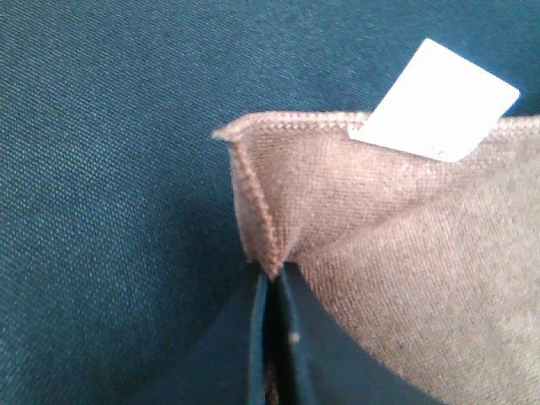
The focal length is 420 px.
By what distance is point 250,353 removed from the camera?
73 mm

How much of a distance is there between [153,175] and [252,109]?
55 mm

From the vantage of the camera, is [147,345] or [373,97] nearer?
[147,345]

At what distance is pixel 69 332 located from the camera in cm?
14.9

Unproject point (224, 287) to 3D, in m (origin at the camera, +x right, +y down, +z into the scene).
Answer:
(-0.017, 0.040, 0.160)

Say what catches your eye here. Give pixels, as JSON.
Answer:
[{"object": "white tag", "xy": [434, 101]}]

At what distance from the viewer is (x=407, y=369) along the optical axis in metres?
0.145

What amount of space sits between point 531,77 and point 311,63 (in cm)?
11.3

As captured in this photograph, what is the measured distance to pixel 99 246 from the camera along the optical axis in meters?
0.161

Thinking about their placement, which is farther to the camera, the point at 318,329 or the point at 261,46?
the point at 261,46

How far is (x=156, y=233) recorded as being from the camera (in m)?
0.166

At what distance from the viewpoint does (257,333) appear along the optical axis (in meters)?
0.083

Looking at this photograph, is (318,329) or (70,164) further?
(70,164)

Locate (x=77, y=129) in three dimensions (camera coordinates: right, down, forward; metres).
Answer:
(-0.082, -0.023, 0.180)

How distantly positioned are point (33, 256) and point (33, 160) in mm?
41

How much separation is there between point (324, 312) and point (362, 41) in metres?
0.165

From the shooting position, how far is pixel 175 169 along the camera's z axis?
0.579 ft

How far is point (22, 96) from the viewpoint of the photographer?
18.5 cm
